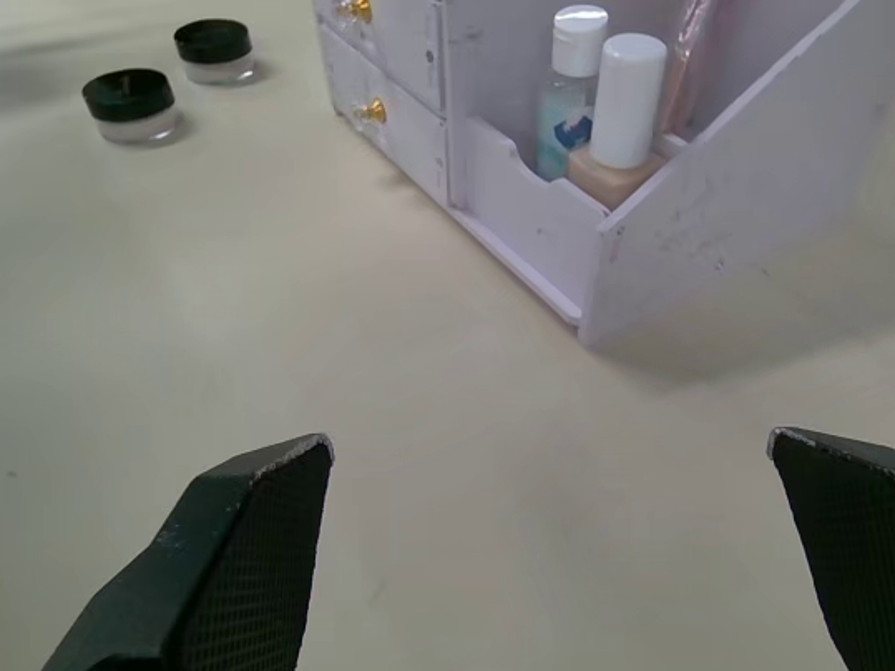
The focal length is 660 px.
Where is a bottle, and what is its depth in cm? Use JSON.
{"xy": [618, 161], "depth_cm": 26.0}
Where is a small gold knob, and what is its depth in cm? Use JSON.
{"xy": [374, 112], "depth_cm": 37.0}
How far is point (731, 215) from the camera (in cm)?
29.7
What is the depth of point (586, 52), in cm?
26.3
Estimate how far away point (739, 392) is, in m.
0.285
